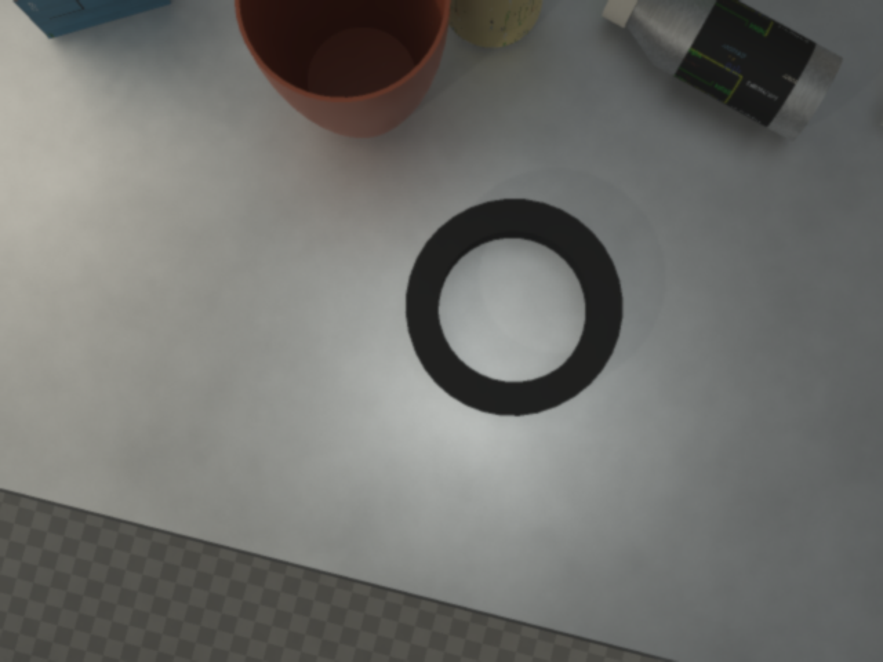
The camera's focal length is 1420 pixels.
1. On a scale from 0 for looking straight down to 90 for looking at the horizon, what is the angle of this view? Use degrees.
5
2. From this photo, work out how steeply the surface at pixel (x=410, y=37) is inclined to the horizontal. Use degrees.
78
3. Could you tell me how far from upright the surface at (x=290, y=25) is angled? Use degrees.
9
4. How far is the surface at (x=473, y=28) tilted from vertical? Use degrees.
0
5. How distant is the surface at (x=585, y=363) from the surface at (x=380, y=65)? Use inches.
7
